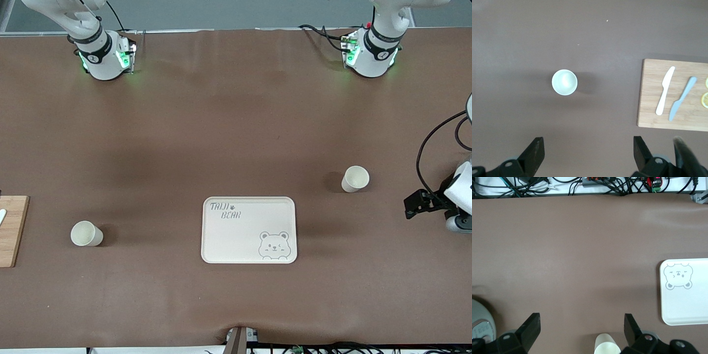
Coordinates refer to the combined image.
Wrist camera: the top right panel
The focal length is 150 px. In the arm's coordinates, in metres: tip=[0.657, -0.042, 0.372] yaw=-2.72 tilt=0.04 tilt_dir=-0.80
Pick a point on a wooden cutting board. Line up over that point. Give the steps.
Wooden cutting board: at (648, 106)
Where the gripper would land: (596, 92)
Offset right in the picture ≈ 0.182 m
Offset up in the picture ≈ -0.049 m
Picture right, in the arm's axes = (cos(yaw), sin(yaw)) = (cos(-2.72), sin(-2.72)) = (-0.912, -0.409)
Picture up, in the arm's axes = (-sin(yaw), cos(yaw)) = (0.409, -0.912)
Move = offset right * picture right + offset up * picture up = 0.182 * (-0.912, -0.409) + (-0.049) * (0.409, -0.912) = (-0.186, -0.030) m
Goal = tip + move = (0.657, -0.042) + (-0.186, -0.030) = (0.471, -0.072) m
Length of the move = sqrt((-0.186)^2 + (-0.030)^2) = 0.188 m
Lined up before the move (within 0.02 m)? 0.188 >= 0.02, so no
